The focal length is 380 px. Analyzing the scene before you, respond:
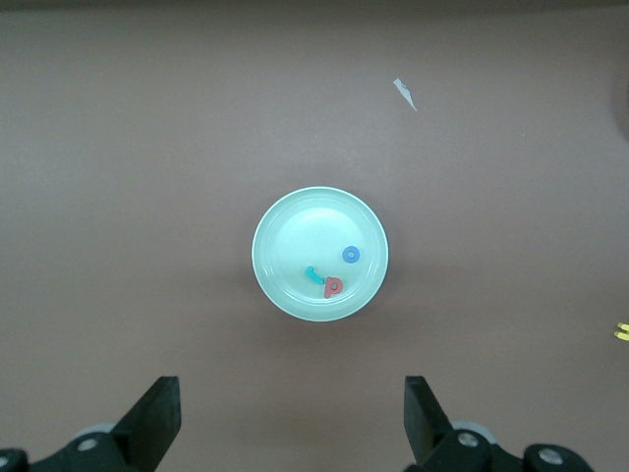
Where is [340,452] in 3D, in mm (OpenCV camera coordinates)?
(37, 343, 611)

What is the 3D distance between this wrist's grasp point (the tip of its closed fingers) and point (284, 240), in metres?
0.417

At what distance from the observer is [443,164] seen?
559 mm

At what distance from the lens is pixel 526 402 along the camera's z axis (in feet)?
1.943

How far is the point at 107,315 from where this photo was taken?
1.971ft

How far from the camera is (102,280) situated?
595 mm

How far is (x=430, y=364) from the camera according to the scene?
1.938 feet

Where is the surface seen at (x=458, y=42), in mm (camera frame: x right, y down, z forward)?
(201, -282, 540)

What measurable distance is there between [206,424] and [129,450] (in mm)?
569

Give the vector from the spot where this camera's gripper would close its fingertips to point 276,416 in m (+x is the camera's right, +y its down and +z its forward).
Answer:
(-0.055, 0.220, 0.444)

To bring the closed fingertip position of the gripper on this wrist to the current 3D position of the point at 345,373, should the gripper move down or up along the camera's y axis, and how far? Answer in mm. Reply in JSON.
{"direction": "down", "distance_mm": 146}

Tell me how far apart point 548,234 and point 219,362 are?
1.775ft

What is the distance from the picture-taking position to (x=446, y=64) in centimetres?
54.4

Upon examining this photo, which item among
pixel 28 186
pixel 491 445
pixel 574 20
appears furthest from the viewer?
pixel 28 186

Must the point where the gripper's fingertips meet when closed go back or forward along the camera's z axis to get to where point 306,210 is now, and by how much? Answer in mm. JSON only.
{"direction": "forward", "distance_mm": 405}

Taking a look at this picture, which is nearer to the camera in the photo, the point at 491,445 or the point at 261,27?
the point at 491,445

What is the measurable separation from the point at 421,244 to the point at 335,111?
0.767 feet

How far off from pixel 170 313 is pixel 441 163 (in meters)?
0.474

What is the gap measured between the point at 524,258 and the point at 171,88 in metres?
0.584

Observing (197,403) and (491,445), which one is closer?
(491,445)

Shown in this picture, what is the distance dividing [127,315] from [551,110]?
27.99 inches

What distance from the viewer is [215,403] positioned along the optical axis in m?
0.610

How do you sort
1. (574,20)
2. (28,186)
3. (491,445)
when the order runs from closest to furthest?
(491,445) → (574,20) → (28,186)

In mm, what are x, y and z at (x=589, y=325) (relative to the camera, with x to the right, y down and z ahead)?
(415, 131, 576)

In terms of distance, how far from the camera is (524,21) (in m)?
0.534

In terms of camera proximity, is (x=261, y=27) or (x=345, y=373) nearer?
(x=261, y=27)

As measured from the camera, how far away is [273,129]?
562 mm
